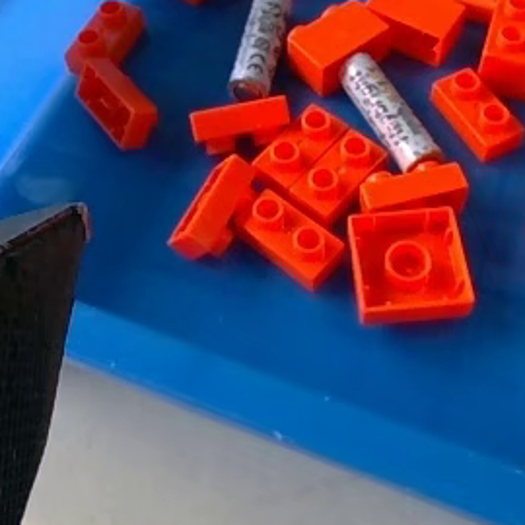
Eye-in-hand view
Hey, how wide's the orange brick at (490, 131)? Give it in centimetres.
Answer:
1.6cm.
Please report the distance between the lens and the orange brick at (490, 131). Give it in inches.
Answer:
8.9in.
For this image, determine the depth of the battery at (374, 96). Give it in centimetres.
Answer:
23.4cm.
